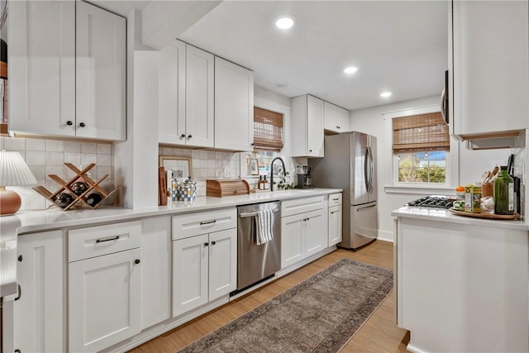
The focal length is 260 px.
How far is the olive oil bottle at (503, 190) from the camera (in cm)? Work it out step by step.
Edges: (503, 165), (504, 214)
Real span ≈ 28.5 cm
Span in the image = √((504 - 503)² + (214 - 165)²) = 49 px
Distance from the camera = focal length · real span / span in the image = 260 · 28.5 / 49 = 151.2 cm
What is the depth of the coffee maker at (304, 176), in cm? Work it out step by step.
Edges: (304, 165), (304, 188)
Real span ≈ 38.0 cm
Span in the image = 188 - 165 = 23 px
Distance from the camera = focal length · real span / span in the image = 260 · 38.0 / 23 = 429.6 cm
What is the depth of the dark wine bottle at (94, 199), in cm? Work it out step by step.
Edges: (88, 205), (100, 193)
Real span ≈ 12.0 cm
Span in the image = √((100 - 88)² + (205 - 193)²) = 17 px
Distance from the camera = focal length · real span / span in the image = 260 · 12.0 / 17 = 183.5 cm
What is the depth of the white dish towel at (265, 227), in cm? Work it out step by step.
Edges: (264, 209), (264, 244)
Real span ≈ 34.6 cm
Span in the image = 244 - 209 = 35 px
Distance from the camera = focal length · real span / span in the image = 260 · 34.6 / 35 = 257.0 cm
